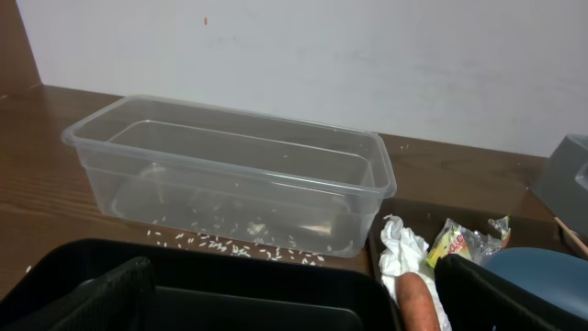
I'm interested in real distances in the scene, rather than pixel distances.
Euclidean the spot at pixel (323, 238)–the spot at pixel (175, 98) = 46 centimeters.
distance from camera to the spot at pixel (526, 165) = 58 centimeters.
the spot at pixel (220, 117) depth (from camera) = 38 centimeters.
